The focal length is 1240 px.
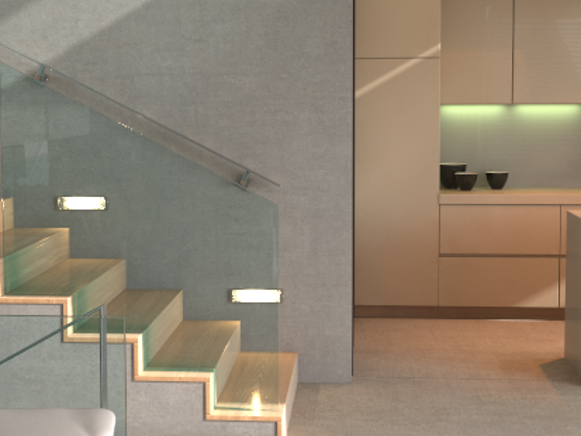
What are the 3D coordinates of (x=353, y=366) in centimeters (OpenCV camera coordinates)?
(37, 88, 741)

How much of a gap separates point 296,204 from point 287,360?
86 centimetres

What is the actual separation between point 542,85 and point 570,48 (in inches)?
12.6

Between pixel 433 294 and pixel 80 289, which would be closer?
pixel 80 289

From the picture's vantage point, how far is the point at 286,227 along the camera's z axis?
6910mm

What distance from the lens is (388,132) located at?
29.1ft

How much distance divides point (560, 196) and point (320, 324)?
2658mm

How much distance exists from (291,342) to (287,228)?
640 millimetres

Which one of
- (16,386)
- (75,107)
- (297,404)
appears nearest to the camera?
(16,386)

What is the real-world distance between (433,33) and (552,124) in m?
1.28

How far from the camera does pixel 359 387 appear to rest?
6.87 meters

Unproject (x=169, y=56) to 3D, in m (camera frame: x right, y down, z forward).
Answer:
(-0.67, -0.89, 6.85)

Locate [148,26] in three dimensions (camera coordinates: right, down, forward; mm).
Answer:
(-788, -1064, 6842)

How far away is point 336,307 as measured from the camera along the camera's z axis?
694 cm

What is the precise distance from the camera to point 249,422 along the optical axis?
5578mm

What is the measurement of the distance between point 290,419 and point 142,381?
926mm

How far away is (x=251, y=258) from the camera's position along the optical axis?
5.60m

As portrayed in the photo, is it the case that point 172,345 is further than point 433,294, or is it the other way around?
point 433,294

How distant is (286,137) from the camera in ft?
22.5

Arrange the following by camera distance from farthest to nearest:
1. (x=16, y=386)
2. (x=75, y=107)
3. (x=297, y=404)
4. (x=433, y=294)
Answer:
(x=433, y=294) → (x=297, y=404) → (x=75, y=107) → (x=16, y=386)

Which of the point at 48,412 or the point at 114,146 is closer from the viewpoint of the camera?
the point at 48,412

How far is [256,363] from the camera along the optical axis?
564cm

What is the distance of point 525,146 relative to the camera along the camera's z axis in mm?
9432
